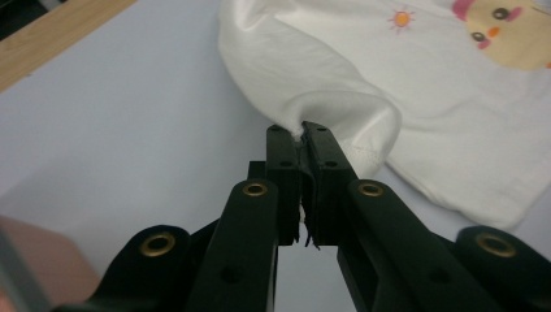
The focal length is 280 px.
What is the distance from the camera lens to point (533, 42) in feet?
0.886

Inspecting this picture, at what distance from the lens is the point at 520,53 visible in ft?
0.872

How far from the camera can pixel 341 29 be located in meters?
0.282

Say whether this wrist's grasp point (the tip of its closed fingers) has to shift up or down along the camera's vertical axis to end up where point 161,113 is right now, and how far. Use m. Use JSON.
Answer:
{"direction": "up", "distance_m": 0.034}

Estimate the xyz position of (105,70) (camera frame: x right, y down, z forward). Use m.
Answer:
(-0.169, -0.085, 0.279)

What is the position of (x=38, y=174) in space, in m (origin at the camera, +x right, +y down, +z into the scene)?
(-0.199, 0.016, 0.235)

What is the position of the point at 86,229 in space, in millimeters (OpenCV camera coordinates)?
(-145, 56, 215)

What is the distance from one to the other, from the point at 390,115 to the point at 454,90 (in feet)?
0.459

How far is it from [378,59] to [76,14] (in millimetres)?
356

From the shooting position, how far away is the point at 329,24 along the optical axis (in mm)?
284

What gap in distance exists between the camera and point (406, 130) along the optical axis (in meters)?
0.236

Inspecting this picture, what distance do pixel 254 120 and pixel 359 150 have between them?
4.87 inches

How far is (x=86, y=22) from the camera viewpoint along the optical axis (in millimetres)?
332

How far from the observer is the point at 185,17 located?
0.305 m

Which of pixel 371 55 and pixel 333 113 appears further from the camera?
pixel 371 55

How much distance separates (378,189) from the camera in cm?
7.7

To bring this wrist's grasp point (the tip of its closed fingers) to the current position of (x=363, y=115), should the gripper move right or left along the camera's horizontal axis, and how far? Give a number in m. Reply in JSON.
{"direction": "right", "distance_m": 0.042}

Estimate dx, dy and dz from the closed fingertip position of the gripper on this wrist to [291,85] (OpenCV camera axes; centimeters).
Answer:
(0.4, -3.3, 4.4)

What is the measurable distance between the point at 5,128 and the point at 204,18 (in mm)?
214

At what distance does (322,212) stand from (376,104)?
0.092m

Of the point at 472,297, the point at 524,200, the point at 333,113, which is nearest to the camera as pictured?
the point at 472,297

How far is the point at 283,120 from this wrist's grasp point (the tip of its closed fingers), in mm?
22

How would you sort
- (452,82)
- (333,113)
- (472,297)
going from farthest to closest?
(452,82), (333,113), (472,297)

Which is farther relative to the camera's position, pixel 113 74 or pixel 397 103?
pixel 113 74

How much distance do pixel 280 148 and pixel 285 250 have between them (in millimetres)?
129

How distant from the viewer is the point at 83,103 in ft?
0.864
